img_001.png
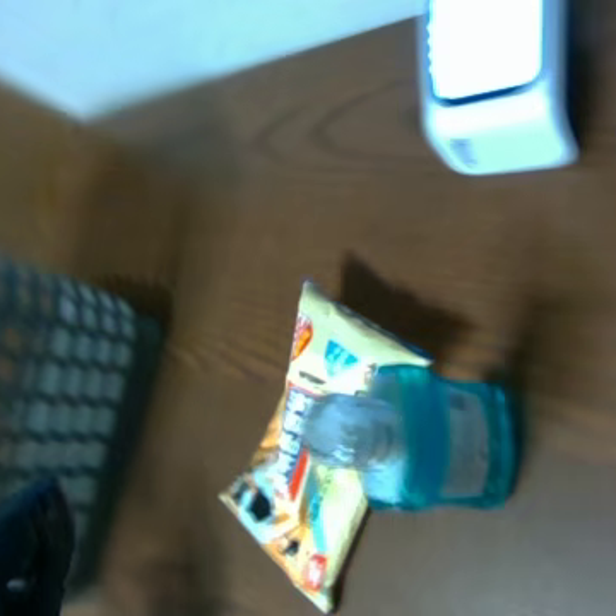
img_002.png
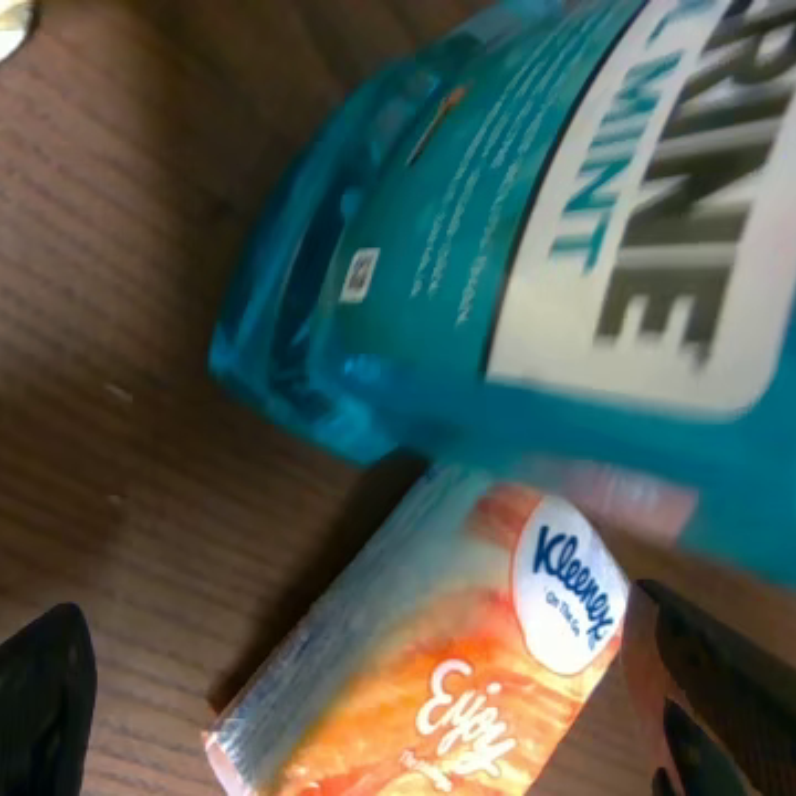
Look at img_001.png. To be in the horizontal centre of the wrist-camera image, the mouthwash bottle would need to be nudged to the left.
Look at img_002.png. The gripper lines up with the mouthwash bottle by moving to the right.
